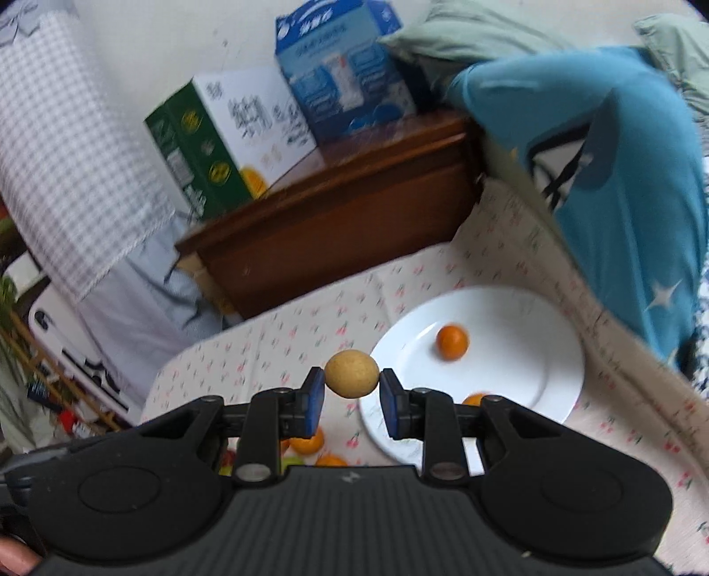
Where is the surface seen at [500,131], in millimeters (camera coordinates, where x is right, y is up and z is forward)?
(147, 163, 269)

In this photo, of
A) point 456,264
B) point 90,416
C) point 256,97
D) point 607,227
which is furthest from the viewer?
point 90,416

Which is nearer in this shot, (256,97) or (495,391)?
(495,391)

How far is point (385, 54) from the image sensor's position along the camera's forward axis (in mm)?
446

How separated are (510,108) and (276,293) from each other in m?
0.432

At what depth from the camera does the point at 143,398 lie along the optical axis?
29.89 inches

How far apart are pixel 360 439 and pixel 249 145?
15.99 inches

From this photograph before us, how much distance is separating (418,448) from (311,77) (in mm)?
638

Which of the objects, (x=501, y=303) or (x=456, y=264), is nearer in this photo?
(x=501, y=303)

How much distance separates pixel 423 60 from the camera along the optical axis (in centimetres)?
38.8

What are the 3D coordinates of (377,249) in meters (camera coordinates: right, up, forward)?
(0.040, 0.070, 0.473)

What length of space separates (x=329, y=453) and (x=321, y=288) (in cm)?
26.7

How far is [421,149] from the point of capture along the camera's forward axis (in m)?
0.368

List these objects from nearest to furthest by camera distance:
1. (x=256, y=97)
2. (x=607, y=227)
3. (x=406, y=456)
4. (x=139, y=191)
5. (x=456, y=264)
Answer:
1. (x=607, y=227)
2. (x=406, y=456)
3. (x=456, y=264)
4. (x=256, y=97)
5. (x=139, y=191)

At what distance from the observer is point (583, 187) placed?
0.517 ft

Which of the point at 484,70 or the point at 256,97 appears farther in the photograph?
the point at 256,97

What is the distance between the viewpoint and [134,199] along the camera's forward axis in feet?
2.011

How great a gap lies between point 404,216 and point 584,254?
284mm

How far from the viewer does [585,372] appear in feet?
0.691

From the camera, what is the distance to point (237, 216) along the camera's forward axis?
0.440m

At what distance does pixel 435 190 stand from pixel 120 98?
919mm

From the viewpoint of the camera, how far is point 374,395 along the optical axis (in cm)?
29.0

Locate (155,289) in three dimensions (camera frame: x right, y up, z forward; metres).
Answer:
(-0.431, 0.019, 0.643)
